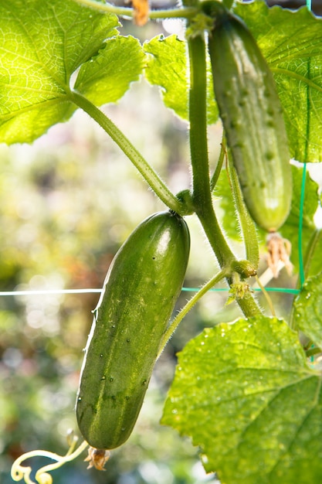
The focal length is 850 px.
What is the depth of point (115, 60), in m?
0.437
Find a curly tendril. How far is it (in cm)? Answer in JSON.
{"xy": [44, 470], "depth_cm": 46.2}
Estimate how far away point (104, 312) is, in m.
0.432
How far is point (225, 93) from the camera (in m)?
0.339
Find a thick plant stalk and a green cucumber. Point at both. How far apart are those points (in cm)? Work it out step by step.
Thick plant stalk: pixel (130, 153), depth ~ 40.9 cm
Green cucumber: pixel (131, 327), depth ~ 42.4 cm
Gap across the image ~ 8.5 cm
Depth gap = 42.4 - 40.9 = 1.5 cm
Distance = sqrt(gap across the image**2 + depth gap**2) = sqrt(8.5**2 + 1.5**2) = 8.6 cm
